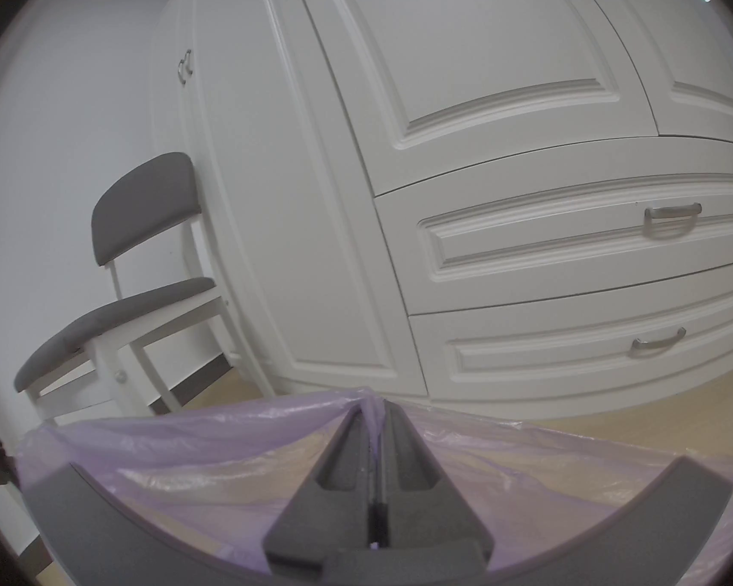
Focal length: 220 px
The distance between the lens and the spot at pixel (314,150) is 301 millimeters.
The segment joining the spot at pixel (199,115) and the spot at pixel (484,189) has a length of 657 millimeters.
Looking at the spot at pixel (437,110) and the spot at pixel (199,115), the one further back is the spot at pixel (199,115).
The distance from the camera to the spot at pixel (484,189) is 226 millimeters.
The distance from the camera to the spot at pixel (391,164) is 264 millimeters.
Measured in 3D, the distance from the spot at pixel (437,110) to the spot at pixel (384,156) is 89 millimeters.
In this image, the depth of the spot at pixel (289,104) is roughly 283 millimeters.
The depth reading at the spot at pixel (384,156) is 263 millimeters.
